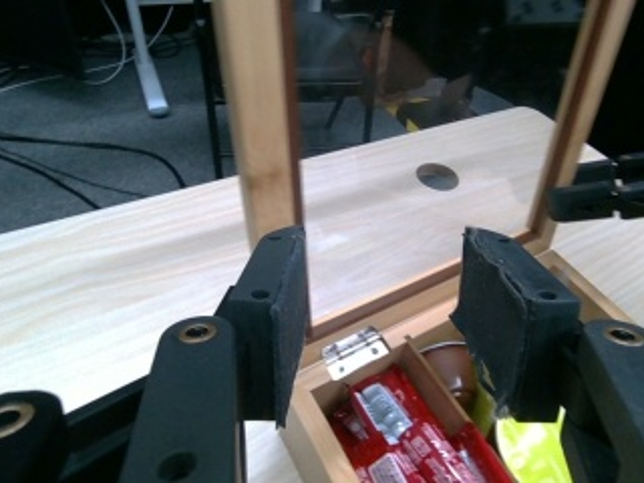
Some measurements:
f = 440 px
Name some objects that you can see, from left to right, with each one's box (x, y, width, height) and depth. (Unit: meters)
- wooden box: [219, 2, 413, 479], 0.273 m
- brown round container: [421, 342, 56, 71], 0.275 m
- red snack packet: [451, 423, 64, 60], 0.225 m

